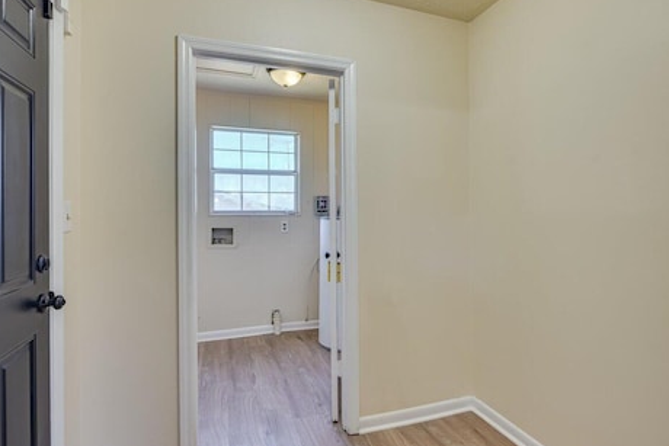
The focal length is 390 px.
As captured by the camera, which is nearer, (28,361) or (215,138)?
(28,361)

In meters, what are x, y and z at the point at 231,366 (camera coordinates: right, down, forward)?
(-0.83, 1.19, 3.27)

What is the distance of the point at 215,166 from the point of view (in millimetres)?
4069

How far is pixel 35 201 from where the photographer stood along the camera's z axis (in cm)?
141

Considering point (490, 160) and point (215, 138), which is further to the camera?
point (215, 138)

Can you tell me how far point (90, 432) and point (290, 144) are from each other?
123 inches

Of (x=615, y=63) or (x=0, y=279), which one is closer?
(x=0, y=279)

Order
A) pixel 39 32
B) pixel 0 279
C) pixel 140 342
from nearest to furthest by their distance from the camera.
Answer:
pixel 0 279 → pixel 39 32 → pixel 140 342

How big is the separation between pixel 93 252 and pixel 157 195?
0.37 metres

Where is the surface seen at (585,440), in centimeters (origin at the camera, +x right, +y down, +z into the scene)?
(114, 99, 169)

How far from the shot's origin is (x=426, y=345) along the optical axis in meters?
2.39

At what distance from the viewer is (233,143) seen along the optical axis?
4.13 m

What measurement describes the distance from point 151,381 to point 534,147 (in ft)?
7.38

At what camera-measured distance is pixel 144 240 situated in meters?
1.91

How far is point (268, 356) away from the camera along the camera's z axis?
349 cm

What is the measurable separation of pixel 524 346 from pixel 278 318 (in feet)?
8.70

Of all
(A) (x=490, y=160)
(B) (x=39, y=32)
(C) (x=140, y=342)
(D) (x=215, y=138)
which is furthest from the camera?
(D) (x=215, y=138)

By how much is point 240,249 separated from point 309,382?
1690 millimetres

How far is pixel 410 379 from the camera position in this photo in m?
2.35

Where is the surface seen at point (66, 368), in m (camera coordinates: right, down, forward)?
(-1.09, 0.59, 1.67)

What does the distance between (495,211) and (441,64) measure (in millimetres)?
991

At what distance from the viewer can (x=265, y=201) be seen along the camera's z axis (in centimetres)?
424

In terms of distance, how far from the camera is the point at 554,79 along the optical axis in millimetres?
1841
